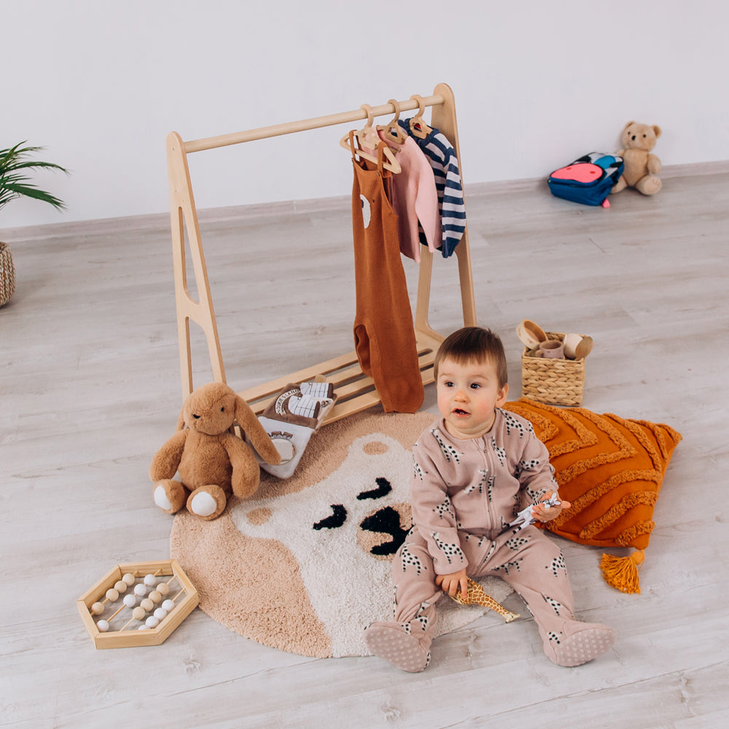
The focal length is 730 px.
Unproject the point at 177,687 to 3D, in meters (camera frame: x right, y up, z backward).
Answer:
(-0.34, -0.58, -1.31)

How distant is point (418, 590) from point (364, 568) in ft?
0.57

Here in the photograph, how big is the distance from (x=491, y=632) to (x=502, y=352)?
0.53 meters

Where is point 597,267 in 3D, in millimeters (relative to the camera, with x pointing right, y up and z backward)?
(864, 358, -2701)

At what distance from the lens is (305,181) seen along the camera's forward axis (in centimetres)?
317

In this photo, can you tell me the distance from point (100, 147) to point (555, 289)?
1.88m

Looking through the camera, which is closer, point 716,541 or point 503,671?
point 503,671

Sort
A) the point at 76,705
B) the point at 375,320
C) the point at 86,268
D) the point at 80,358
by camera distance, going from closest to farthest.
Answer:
the point at 76,705 → the point at 375,320 → the point at 80,358 → the point at 86,268

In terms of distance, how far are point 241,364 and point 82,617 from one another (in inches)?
37.6

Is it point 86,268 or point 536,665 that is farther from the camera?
point 86,268

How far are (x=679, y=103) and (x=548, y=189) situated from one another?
68cm

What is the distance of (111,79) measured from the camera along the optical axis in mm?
2826

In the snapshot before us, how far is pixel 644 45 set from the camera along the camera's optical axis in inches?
123

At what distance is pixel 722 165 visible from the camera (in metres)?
3.47

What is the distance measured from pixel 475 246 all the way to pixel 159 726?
2129 millimetres

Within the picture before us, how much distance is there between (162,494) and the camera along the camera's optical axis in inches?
64.3

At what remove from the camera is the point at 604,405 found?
78.0 inches

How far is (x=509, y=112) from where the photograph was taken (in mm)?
3160

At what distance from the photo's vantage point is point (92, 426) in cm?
198

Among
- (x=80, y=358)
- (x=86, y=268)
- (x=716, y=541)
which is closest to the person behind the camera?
(x=716, y=541)

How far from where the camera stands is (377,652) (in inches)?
51.2

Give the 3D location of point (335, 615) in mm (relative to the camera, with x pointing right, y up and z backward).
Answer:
(-56, -491, -1424)

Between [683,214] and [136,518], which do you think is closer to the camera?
[136,518]
